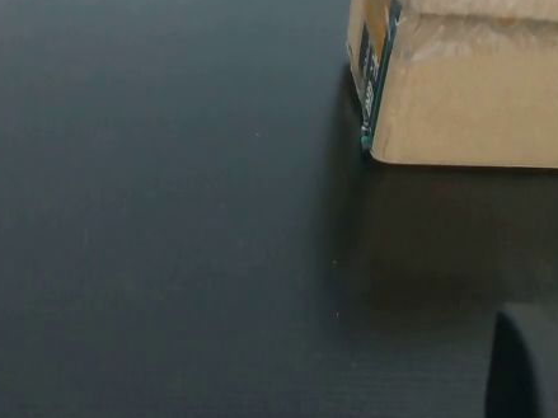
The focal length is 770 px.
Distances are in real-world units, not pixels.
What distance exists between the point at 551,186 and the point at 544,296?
0.075 metres

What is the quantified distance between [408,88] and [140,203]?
0.417 ft

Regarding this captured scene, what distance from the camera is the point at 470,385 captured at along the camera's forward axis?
0.901 ft

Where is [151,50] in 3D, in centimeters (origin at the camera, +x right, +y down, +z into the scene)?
(-7.0, -8.8, 42.6)

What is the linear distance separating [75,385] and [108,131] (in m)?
0.145

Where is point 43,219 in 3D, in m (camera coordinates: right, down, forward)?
(-0.097, 0.004, 0.316)

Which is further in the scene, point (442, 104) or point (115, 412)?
point (442, 104)

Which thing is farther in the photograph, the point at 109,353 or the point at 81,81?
the point at 81,81

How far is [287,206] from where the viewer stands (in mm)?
338

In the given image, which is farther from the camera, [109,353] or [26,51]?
[26,51]

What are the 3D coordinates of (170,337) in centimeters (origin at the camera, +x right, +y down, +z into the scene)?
(-3.9, 4.6, 27.7)

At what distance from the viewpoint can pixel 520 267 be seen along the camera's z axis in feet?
1.060

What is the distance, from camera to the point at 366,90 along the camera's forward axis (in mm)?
381

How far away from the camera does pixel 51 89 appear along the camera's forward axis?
387 mm

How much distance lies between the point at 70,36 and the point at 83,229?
0.160 metres

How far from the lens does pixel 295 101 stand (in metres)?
0.402

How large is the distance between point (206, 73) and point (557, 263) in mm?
202

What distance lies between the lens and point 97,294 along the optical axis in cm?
28.9

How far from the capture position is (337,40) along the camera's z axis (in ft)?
1.490

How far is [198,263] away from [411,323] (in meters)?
0.085

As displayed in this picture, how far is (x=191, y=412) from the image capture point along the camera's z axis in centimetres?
25.4
